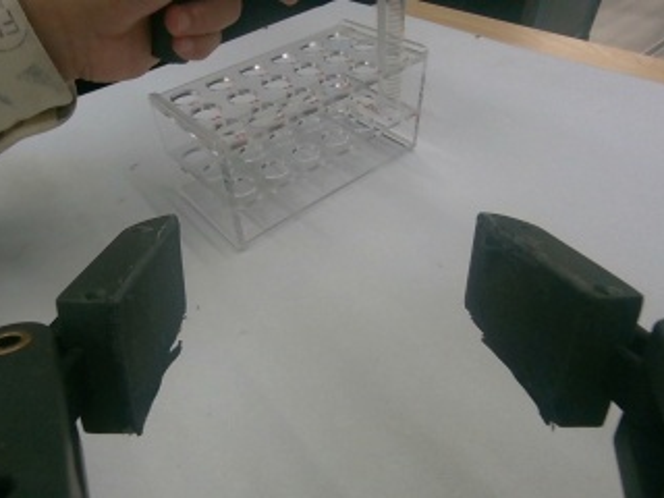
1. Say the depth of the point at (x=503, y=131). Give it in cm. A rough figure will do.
Approximately 35 centimetres.
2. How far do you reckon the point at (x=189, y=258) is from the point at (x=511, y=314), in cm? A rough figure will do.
Approximately 21 centimetres.
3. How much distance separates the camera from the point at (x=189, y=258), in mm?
Approximately 262 millimetres.
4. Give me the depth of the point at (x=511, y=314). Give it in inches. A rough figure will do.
Approximately 4 inches.
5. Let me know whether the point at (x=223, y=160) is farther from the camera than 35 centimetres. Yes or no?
No.
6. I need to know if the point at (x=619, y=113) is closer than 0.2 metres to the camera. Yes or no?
No.
